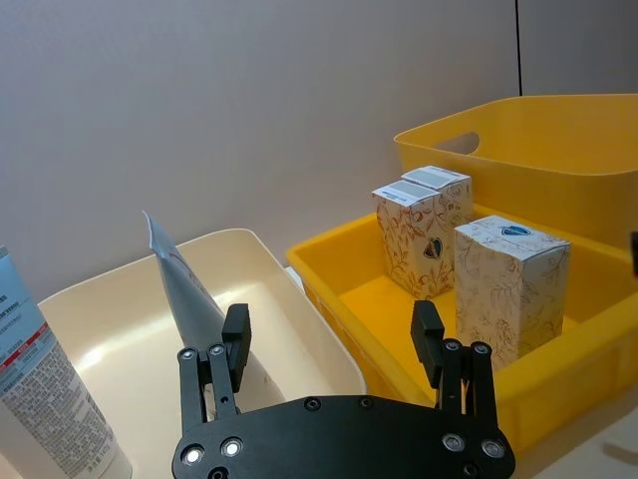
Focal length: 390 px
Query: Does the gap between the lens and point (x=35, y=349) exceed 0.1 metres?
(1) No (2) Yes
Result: 2
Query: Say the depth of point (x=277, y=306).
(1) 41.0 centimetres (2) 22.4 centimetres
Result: 1
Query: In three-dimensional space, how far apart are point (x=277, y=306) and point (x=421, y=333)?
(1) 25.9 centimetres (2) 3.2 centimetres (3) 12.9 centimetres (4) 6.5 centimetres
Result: 1
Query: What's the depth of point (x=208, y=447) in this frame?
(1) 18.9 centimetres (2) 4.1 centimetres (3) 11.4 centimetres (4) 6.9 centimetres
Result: 3
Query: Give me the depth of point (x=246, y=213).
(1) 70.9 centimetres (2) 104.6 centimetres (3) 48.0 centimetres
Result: 3
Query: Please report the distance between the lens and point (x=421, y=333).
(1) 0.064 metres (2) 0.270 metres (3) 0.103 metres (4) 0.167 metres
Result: 4
